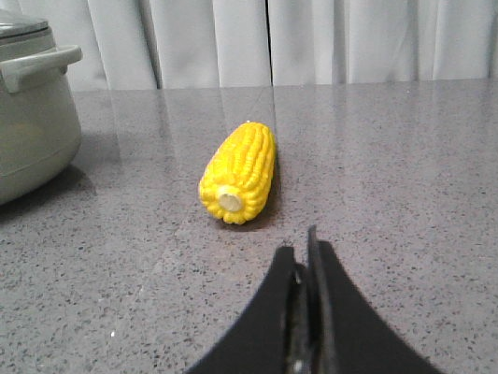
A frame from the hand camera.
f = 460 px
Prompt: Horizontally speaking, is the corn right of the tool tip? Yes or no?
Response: no

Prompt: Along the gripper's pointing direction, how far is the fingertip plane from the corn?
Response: ~21 cm

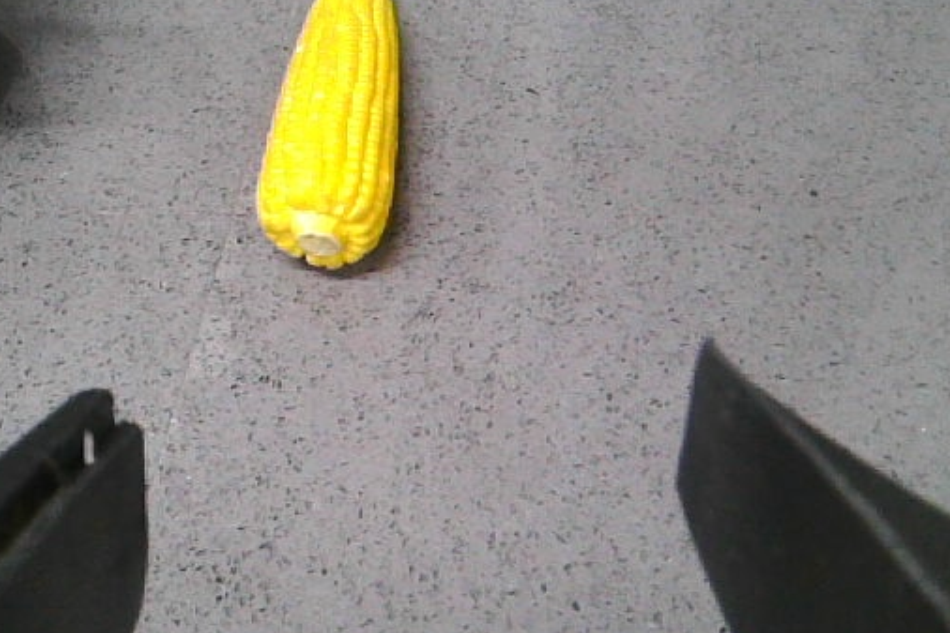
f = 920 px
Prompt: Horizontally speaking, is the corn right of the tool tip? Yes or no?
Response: no

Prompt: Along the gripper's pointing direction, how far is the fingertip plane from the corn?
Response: ~24 cm

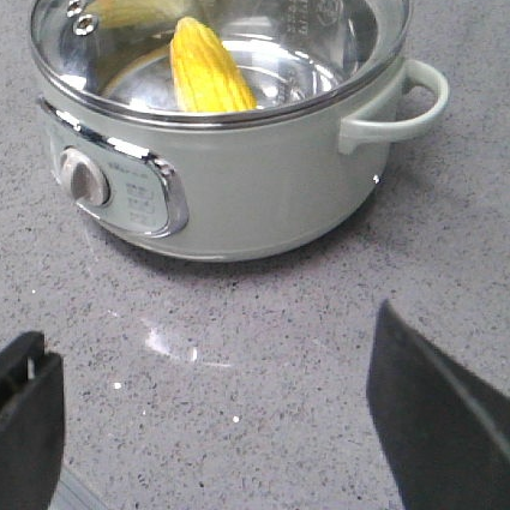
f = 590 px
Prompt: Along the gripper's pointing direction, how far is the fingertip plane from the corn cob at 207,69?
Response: ~33 cm

